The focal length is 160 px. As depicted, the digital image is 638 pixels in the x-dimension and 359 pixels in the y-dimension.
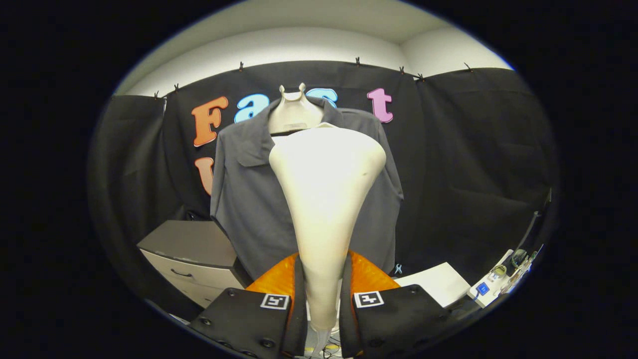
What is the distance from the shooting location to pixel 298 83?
778 mm

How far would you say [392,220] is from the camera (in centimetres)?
36.9

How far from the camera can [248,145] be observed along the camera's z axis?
321mm

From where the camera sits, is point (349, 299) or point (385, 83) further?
point (385, 83)

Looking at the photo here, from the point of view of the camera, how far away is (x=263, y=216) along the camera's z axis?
34.1 centimetres

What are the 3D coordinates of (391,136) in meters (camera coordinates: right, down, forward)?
(0.434, -0.334, 0.932)

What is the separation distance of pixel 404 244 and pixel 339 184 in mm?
1447

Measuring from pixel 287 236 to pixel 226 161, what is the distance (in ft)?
0.809

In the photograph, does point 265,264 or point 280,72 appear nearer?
point 265,264

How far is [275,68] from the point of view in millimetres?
721

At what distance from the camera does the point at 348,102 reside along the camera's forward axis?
840 millimetres

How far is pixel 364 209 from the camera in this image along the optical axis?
361 millimetres

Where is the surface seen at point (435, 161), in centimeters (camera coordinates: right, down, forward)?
(82.9, -16.8, 96.5)

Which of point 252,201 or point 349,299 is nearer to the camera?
point 349,299

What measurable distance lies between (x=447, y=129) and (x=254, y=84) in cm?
133.5

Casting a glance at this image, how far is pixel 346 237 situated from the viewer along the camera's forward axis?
11.5cm

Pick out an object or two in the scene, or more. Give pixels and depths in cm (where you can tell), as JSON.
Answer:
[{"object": "dark grey collared shirt", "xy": [249, 199], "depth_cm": 33.4}, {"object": "white board", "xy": [441, 282]}, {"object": "cream garment steamer", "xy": [326, 199], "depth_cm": 11.2}, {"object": "pale hanger stand", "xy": [294, 112]}, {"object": "grey drawer cabinet", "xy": [192, 254]}]

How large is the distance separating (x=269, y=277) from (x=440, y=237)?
1449mm
